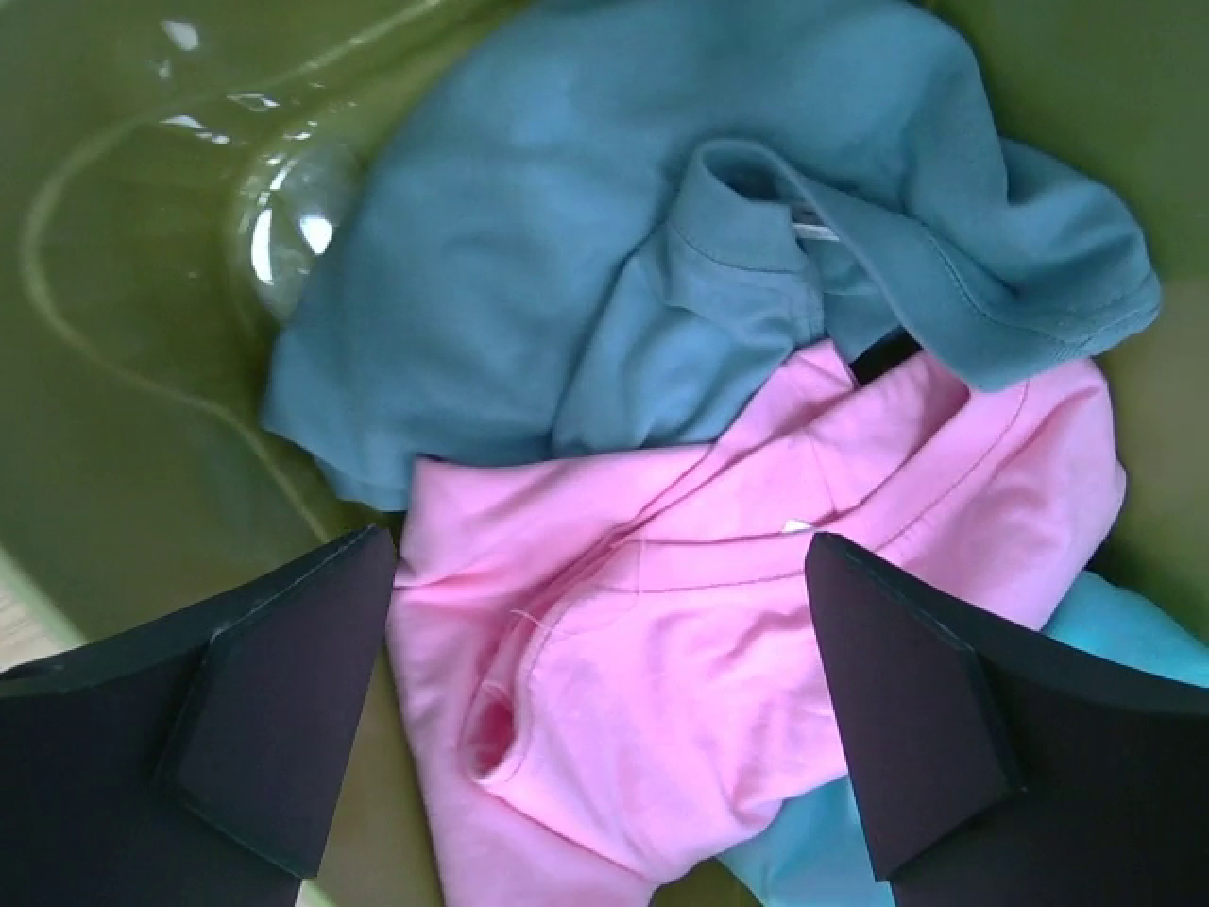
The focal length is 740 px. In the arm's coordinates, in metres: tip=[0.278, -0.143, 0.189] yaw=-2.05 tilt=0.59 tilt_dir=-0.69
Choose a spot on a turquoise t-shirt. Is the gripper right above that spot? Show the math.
Turquoise t-shirt: at (807, 860)
Spot straight below the gripper: (553, 407)
Error right in the image ≈ 0.094 m
Error up in the image ≈ -0.175 m
Image right, in the arm's axes = (cos(yaw), sin(yaw)) = (cos(-2.05), sin(-2.05)) = (-0.461, -0.887)
Image up, in the arm's axes = (-sin(yaw), cos(yaw)) = (0.887, -0.461)
Move = error right * image right + error up * image up = 0.094 * (-0.461, -0.887) + (-0.175) * (0.887, -0.461) = (-0.199, -0.003) m
Goal = tip + move = (0.278, -0.143) + (-0.199, -0.003) = (0.079, -0.146) m
Distance to move = sqrt((-0.199)^2 + (-0.003)^2) = 0.199 m
Lined up (within 0.02 m)? 0.199 >= 0.02, so no
